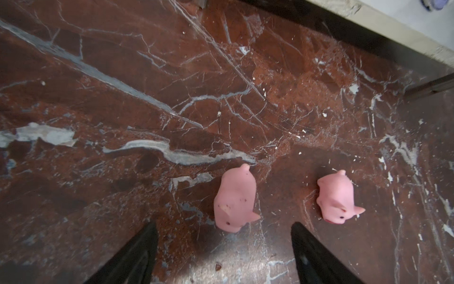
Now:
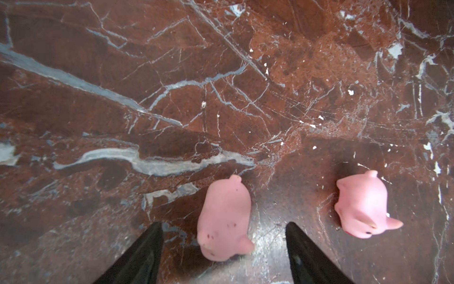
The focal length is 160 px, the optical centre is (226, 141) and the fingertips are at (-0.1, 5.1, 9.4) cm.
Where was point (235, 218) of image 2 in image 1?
[245, 195]
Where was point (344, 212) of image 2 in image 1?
[323, 203]
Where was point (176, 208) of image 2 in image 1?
[195, 191]
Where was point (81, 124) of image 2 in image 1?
[127, 119]
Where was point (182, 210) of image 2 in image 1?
[200, 193]
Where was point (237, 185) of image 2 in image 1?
[247, 171]
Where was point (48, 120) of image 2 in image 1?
[102, 114]
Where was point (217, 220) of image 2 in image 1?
[233, 195]
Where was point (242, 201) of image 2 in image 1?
[251, 183]
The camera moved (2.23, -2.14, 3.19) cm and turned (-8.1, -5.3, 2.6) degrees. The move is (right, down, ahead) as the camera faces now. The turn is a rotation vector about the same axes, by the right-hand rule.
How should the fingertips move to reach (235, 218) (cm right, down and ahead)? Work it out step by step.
Same point in image 1: (245, 195)
Lens distortion: small
Without the rotation = (245, 195) rotated by (8.1, 5.3, -2.6) degrees = (261, 170)
Shift in y = 170 − 218 = -48 px
Pixels from centre = 170 − 141 = 29 px
Depth = (focal length × move down − pixels from centre × move ahead) ÷ shift = (160 × (-2.14) − 29 × 3.19) ÷ (-48) = (-342.4 − 92.51) ÷ (-48) = -434.91 ÷ (-48) = 9.1 cm
Right of the camera ≈ 0.5 cm
Down from the camera ≈ 4.1 cm
Offset = (right, down, depth) − fingertips = (0.5, 4.1, 9.1) − (-0.1, 5.1, 9.4) = (0.6, -1.0, -0.3) cm
Would the fingertips close on that exact spot? maybe
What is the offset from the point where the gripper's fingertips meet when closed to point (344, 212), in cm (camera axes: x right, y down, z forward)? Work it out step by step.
Same point in image 1: (323, 203)
Lens distortion: small
Without the rotation = (323, 203) rotated by (8.1, 5.3, -2.6) degrees = (342, 176)
Shift in y = 176 − 212 = -36 px
Pixels from centre = 176 − 141 = 35 px
Depth = (focal length × move down − pixels from centre × move ahead) ÷ shift = (160 × (-2.14) − 35 × 3.19) ÷ (-36) = (-342.4 − 111.65) ÷ (-36) = -454.05 ÷ (-36) = 12.6 cm
Right of the camera ≈ 9.4 cm
Down from the camera ≈ 5.3 cm
Offset = (right, down, depth) − fingertips = (9.4, 5.3, 12.6) − (-0.1, 5.1, 9.4) = (9.5, 0.2, 3.2) cm
Would the fingertips close on that exact spot? no
